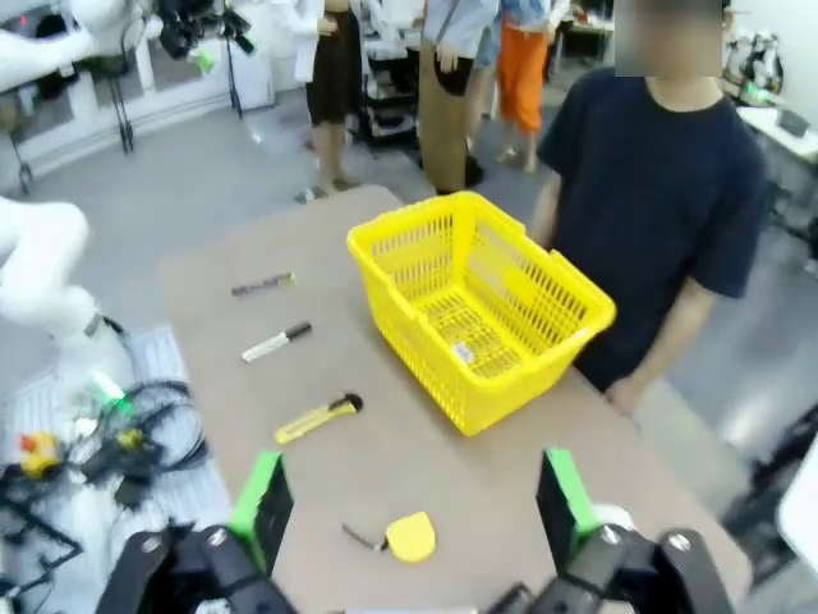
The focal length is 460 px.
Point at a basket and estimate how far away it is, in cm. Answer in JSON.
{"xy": [487, 314], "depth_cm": 84.1}
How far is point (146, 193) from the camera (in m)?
2.84
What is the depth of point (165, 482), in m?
0.74
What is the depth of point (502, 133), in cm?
336.9
